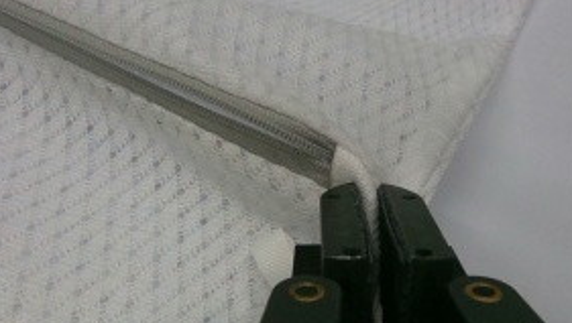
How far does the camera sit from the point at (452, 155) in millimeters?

159 mm from the camera.

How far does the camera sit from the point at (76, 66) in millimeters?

178 mm from the camera.

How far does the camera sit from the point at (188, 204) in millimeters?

143 mm from the camera.

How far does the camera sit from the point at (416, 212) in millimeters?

86 mm from the camera.

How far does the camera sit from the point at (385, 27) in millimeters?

196 mm from the camera.

